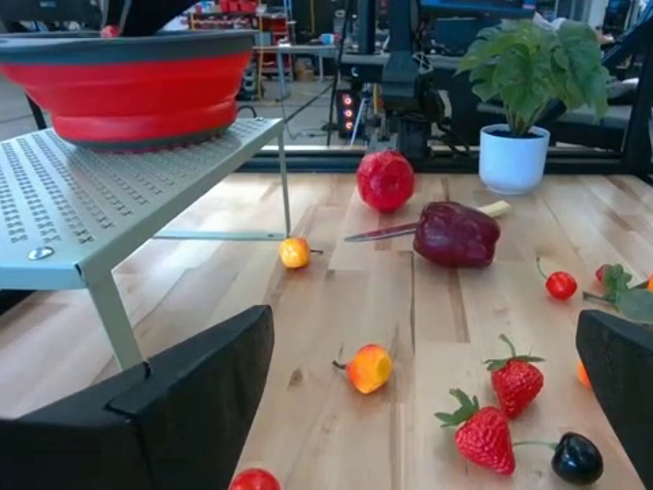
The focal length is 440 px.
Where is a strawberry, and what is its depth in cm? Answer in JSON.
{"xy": [484, 447], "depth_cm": 23.6}
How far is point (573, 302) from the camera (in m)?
0.40
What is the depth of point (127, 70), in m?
0.31
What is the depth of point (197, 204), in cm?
59.9
